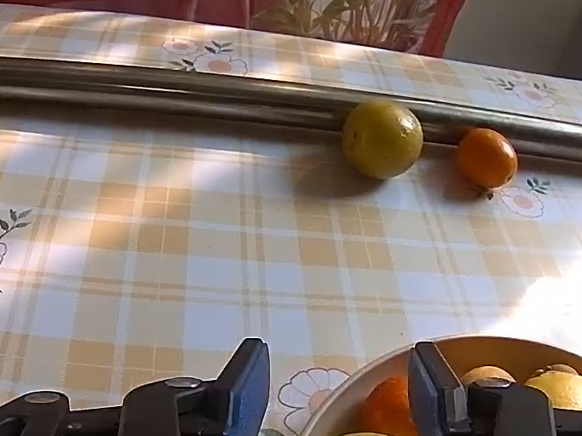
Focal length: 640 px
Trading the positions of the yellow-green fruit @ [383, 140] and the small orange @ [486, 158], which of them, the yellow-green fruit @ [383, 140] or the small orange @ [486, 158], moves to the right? The yellow-green fruit
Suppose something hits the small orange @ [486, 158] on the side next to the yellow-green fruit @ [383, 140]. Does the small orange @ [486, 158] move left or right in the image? Right
